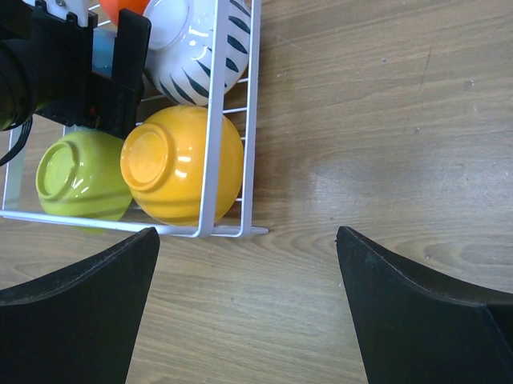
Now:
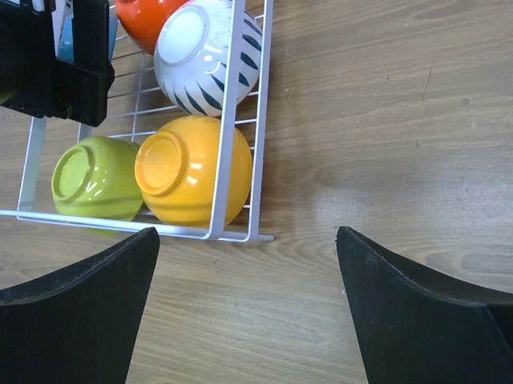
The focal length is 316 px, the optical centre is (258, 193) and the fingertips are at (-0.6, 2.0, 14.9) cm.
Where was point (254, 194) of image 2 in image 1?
[246, 187]
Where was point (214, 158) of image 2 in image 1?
[202, 151]
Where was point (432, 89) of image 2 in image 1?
[431, 71]
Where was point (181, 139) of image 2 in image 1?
[167, 131]
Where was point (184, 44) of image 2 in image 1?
[168, 28]
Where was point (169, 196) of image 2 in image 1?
[157, 191]
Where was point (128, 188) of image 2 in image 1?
[116, 183]
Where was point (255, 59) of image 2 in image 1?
[243, 43]
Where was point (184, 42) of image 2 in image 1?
[168, 26]
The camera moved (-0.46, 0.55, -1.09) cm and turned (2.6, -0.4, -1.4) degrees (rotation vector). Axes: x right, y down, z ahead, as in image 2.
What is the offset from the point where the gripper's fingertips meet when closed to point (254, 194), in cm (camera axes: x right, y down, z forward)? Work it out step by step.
Same point in image 1: (246, 187)
Lens distortion: small
Corrected for the turn = (246, 187) rotated by (-2.6, 0.4, 1.4) degrees = (248, 201)
Shift in y = 201 - 194 = 7 px, too small to triangulate
Depth by eye: about 26.6 cm
Right of the camera = (x - centre x) * depth / focal length = (254 - 258) * 26.6 / 316 = -0.3 cm
Down from the camera = (y - centre y) * depth / focal length = (194 - 193) * 26.6 / 316 = 0.1 cm
Offset = (right, down, depth) - fingertips = (-0.3, 0.1, 26.6) - (-0.6, 2.0, 14.9) = (0.3, -1.9, 11.7) cm
If I closed now, would that point be between the fingertips? no
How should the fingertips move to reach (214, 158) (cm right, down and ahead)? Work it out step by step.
Same point in image 1: (202, 151)
Lens distortion: small
Corrected for the turn = (202, 151) rotated by (-2.6, 0.4, 1.4) degrees = (205, 164)
Shift in x = 205 - 214 = -9 px, too small to triangulate
Depth by eye: about 24.7 cm
Right of the camera = (x - centre x) * depth / focal length = (214 - 258) * 24.7 / 316 = -3.4 cm
Down from the camera = (y - centre y) * depth / focal length = (158 - 193) * 24.7 / 316 = -2.7 cm
Offset = (right, down, depth) - fingertips = (-3.4, -2.7, 24.7) - (-0.6, 2.0, 14.9) = (-2.8, -4.7, 9.8) cm
If I closed now, would that point be between the fingertips? no
